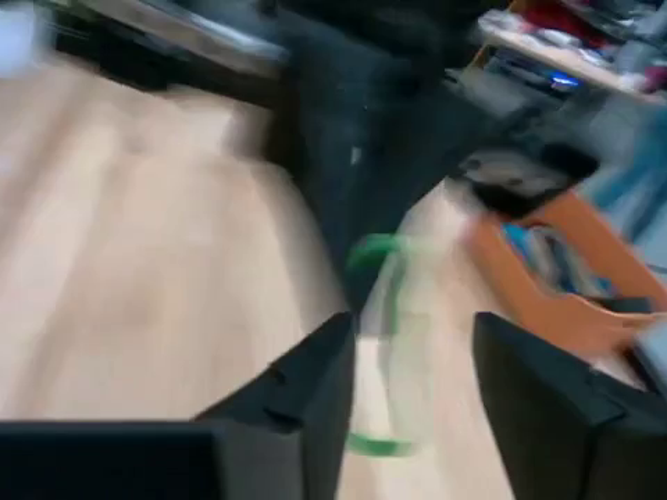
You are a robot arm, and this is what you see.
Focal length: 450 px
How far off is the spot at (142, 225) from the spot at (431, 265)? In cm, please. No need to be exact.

around 26 cm

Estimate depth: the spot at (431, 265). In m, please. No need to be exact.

around 0.44 m

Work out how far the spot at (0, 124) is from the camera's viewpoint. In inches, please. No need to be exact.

around 15 in

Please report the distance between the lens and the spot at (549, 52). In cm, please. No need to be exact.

around 214 cm

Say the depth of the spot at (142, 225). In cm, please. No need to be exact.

around 35 cm

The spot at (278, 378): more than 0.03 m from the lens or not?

yes

